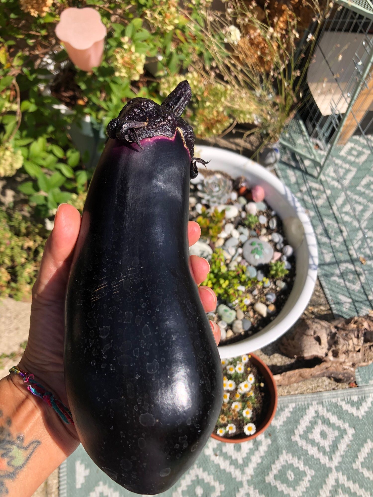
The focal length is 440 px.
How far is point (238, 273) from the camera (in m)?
0.471
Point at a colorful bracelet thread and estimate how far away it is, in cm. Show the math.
Position in the image: (43, 394)
Edges: (13, 366), (73, 421)
Apparent span = sqrt((73 - 13)**2 + (421 - 366)**2) = 81 px
Real span ~ 5.9 cm
Distance = focal length * real span / apparent span = 440 * 5.9 / 81 = 32.0 cm
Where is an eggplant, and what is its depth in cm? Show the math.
Position in the image: (141, 307)
Edges: (141, 99), (141, 492)
Apparent span = 492 - 99 = 393 px
Real span ~ 22.6 cm
Distance = focal length * real span / apparent span = 440 * 22.6 / 393 = 25.3 cm
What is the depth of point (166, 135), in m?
0.294
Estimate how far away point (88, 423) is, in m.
0.245
